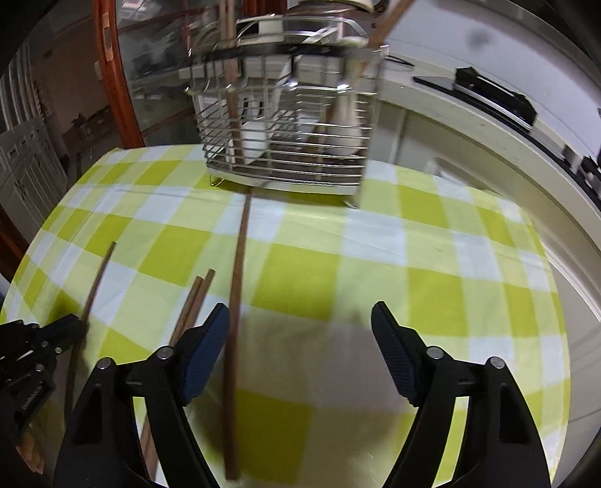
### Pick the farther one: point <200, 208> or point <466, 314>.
point <200, 208>

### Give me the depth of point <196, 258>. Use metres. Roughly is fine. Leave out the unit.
0.18

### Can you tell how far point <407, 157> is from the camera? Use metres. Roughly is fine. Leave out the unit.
0.36

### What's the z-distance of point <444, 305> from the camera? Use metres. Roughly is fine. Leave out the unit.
0.16

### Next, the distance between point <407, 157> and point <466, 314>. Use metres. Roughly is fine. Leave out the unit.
0.31

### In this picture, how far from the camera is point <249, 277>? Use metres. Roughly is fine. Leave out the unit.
0.17

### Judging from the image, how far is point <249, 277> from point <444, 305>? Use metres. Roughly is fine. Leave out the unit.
0.16

